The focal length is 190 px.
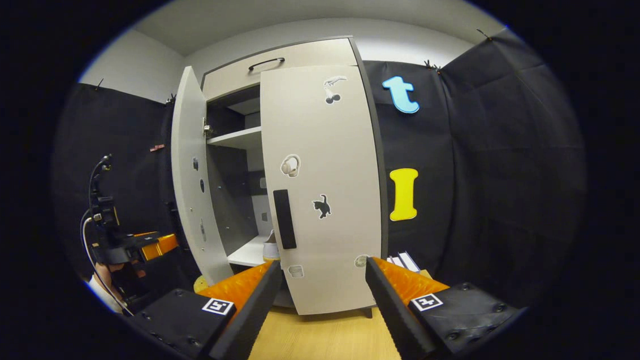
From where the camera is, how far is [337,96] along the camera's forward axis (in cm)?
38.1

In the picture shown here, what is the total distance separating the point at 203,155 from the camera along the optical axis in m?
0.439

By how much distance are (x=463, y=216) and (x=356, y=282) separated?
80.8cm

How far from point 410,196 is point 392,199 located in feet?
0.353

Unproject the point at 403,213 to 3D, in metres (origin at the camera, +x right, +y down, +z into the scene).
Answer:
(0.462, 0.208, 0.907)

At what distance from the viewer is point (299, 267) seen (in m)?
0.389

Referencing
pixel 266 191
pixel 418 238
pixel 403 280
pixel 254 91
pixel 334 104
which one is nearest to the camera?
pixel 403 280

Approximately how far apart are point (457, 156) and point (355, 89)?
2.689 feet

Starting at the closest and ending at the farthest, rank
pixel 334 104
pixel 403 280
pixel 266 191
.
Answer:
pixel 403 280 < pixel 334 104 < pixel 266 191

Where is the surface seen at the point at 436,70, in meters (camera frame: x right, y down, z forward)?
(0.790, -0.838, 0.812)

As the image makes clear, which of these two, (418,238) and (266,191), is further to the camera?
(418,238)

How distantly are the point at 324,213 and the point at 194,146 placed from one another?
0.380 meters

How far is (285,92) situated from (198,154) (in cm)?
29.2

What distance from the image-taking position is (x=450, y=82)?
29.23 inches

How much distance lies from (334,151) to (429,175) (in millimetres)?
748

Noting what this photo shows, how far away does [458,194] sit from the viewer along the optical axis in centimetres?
81.2

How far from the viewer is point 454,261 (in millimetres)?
776

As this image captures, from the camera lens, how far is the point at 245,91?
45.7cm

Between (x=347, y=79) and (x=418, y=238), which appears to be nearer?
(x=347, y=79)

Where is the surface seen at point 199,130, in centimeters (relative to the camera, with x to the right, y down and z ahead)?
(-33.6, -15.8, 40.7)

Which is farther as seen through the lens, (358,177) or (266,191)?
(266,191)

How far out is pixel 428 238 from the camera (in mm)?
894

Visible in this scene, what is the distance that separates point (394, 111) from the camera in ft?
2.836
